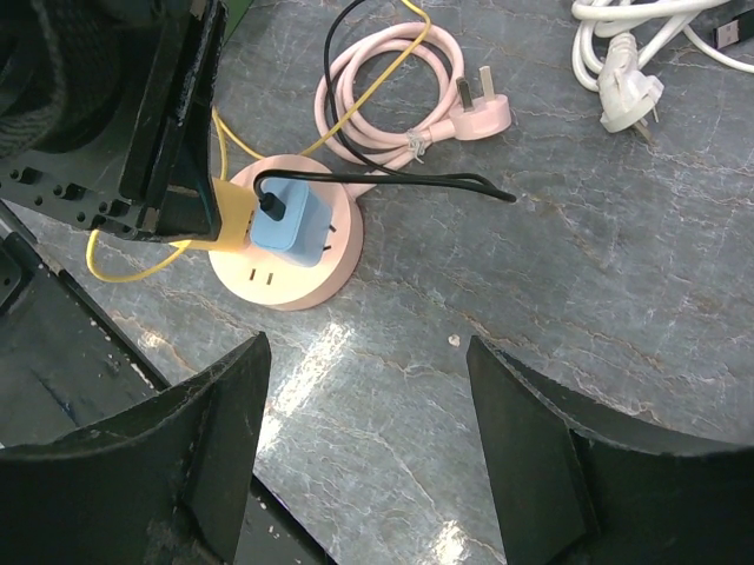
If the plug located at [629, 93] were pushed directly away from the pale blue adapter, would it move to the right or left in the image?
right
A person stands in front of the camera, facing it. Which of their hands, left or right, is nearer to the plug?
left
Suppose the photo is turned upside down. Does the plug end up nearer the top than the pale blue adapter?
no
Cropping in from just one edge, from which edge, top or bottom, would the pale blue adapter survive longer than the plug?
top
